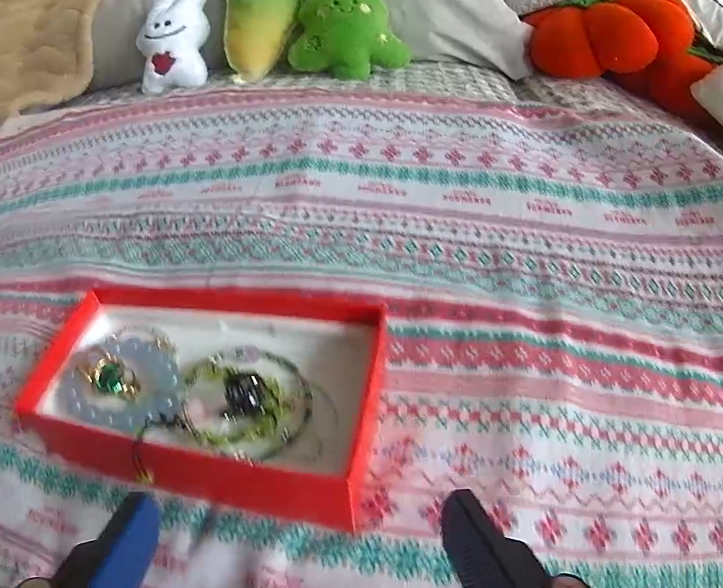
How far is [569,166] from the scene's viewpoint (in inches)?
15.08

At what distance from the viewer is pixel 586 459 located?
0.678 feet

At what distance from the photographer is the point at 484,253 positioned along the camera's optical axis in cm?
32.8

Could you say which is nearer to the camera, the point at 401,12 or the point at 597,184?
the point at 597,184

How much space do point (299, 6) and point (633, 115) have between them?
1.537 feet

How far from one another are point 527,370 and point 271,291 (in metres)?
0.165

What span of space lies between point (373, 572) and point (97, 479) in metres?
0.157

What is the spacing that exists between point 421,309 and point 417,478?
4.22 inches

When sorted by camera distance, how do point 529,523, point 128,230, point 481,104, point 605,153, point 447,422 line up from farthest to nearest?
point 481,104, point 605,153, point 128,230, point 447,422, point 529,523

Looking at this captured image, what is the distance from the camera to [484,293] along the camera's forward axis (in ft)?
0.938

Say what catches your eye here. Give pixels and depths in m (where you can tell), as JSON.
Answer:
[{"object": "open red box", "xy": [224, 478], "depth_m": 0.171}, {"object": "pale blue bead bracelet", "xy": [163, 376]}, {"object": "gold ring", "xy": [111, 379]}]

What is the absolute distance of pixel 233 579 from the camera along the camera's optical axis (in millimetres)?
168

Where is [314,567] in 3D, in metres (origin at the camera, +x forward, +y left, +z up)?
(0.173, 0.018, -0.120)

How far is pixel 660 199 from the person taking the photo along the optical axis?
340 millimetres

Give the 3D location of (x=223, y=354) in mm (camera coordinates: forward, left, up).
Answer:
(221, 70, -30)

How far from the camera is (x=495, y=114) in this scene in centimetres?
42.4

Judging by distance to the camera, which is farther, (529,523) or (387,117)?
(387,117)

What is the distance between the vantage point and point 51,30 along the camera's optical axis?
1.978 ft
